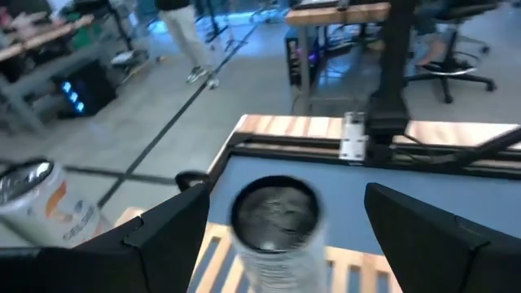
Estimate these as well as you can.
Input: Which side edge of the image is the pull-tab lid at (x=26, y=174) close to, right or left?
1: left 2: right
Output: 1
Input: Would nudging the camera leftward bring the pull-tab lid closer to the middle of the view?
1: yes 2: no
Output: 1
